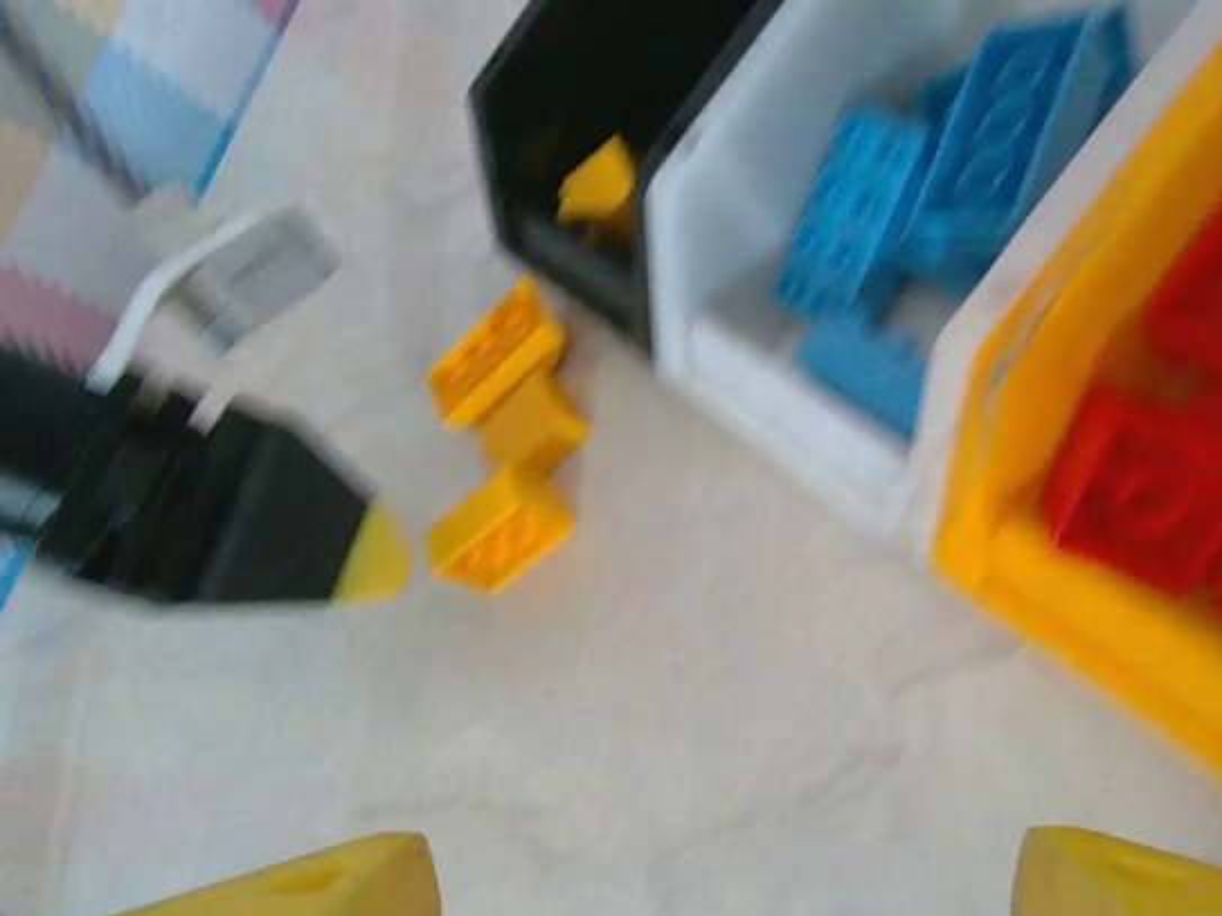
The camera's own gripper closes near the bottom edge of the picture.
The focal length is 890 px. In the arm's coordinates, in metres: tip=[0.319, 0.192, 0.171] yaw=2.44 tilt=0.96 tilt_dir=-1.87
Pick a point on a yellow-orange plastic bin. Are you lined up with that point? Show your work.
Yellow-orange plastic bin: pixel (1171, 653)
Going straight down, the gripper lands at: (1035, 892)
Error right in the picture ≈ 0.043 m
Error up in the picture ≈ 0.045 m
Picture right, in the arm's axes = (cos(yaw), sin(yaw)) = (cos(2.44), sin(2.44)) = (-0.764, 0.645)
Picture up, in the arm's axes = (-sin(yaw), cos(yaw)) = (-0.645, -0.764)
Move = error right · picture right + error up · picture up = 0.043 · (-0.764, 0.645) + 0.045 · (-0.645, -0.764) = (-0.062, -0.007) m
Target = tip + move = (0.319, 0.192) + (-0.062, -0.007) = (0.257, 0.185) m
Distance to move = √((-0.062)² + (-0.007)²) = 0.062 m
Lined up (within 0.02 m)? 0.062 ≥ 0.02, so no
